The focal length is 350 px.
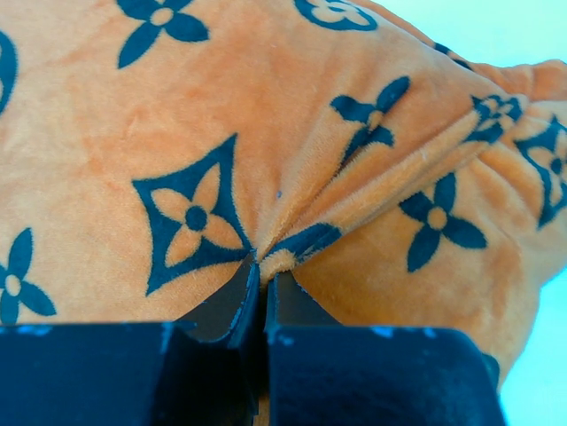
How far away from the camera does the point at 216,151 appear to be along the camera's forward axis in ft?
0.462

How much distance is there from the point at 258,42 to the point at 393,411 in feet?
0.502

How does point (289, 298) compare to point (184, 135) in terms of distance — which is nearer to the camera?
point (289, 298)

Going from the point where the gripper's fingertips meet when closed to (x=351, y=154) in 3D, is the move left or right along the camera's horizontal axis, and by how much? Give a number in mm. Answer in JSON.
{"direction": "right", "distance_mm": 33}

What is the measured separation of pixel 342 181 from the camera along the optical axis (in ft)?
0.447

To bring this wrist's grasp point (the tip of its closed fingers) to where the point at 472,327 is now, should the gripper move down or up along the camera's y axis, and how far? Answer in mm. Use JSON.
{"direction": "down", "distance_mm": 30}

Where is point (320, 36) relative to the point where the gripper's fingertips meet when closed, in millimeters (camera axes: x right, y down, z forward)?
(22, -96, 2)

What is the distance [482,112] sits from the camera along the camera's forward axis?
15.2 cm

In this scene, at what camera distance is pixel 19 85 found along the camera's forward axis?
0.149 meters

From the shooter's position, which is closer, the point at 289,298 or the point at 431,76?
the point at 289,298

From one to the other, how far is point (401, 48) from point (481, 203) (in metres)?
0.077

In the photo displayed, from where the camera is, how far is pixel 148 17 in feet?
0.507

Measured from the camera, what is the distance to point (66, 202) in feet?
0.457

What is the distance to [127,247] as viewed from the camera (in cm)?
13.4

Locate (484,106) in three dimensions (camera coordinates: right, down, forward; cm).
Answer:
(9.0, -4.9, 15.3)

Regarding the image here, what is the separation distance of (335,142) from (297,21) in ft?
0.202

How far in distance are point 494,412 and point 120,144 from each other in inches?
5.83

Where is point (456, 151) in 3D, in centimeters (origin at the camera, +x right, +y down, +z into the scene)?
(7.5, -2.8, 14.9)

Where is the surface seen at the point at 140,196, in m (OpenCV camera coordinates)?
(-0.056, -0.008, 0.138)

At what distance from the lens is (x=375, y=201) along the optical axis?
0.131 meters

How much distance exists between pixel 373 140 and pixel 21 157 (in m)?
0.145

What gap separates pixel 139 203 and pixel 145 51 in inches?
2.68

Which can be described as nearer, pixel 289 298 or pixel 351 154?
pixel 289 298

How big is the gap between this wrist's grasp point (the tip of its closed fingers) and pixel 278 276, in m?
0.039

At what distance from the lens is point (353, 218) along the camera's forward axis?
13.0cm
